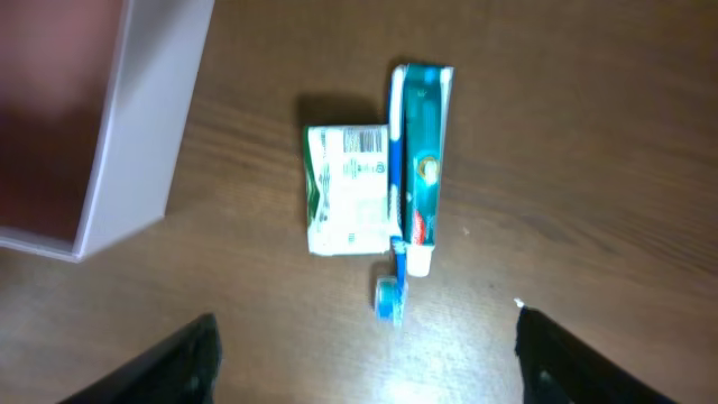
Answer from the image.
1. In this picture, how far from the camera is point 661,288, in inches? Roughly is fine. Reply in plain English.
Point 661,288 appears at a camera distance of 12 in.
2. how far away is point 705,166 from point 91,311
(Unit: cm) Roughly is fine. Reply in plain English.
The vector from point 91,311 to point 705,166 has a length of 49 cm.
